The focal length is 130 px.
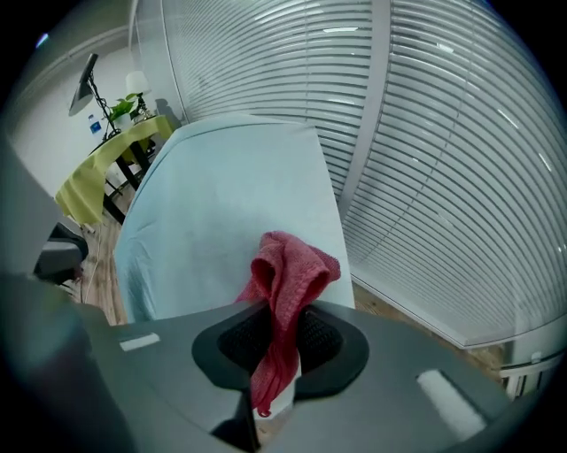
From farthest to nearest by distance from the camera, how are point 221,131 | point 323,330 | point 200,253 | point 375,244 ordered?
point 375,244 > point 221,131 > point 200,253 > point 323,330

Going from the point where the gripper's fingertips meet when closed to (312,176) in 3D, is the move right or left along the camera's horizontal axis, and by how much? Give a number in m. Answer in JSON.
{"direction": "right", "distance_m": 0.041}

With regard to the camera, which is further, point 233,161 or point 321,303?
point 233,161

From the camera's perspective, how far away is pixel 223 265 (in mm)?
104

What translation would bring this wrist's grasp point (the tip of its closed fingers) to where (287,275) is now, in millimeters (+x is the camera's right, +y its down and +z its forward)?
(9, -22, -24)

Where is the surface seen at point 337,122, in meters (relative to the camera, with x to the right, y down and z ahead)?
(0.135, -0.265, 0.274)

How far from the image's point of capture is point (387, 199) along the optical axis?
0.320 meters

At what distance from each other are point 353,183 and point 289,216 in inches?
11.82

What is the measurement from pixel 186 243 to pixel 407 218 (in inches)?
19.19

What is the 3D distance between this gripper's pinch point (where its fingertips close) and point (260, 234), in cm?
5.0

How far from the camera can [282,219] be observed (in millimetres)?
128

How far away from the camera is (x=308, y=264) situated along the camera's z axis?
0.255ft

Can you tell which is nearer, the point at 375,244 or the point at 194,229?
the point at 194,229

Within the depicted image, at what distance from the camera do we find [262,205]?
0.128m

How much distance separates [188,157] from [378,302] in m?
0.841

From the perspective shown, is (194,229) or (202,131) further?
(202,131)

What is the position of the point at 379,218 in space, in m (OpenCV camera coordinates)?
(0.300, -0.029, 0.371)

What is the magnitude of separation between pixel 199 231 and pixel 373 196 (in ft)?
1.385

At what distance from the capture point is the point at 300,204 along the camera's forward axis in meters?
0.138

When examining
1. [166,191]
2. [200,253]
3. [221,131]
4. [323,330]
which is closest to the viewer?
[323,330]

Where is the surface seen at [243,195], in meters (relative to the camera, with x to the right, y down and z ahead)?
(-0.041, -0.031, 0.127)

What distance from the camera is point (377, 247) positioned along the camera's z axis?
0.440 meters

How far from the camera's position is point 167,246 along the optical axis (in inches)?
4.13

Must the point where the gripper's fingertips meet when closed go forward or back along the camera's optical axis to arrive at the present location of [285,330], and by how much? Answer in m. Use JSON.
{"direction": "back", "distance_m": 0.031}

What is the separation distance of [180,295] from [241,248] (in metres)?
0.069

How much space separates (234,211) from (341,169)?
0.348 metres

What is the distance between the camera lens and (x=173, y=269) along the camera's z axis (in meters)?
0.098
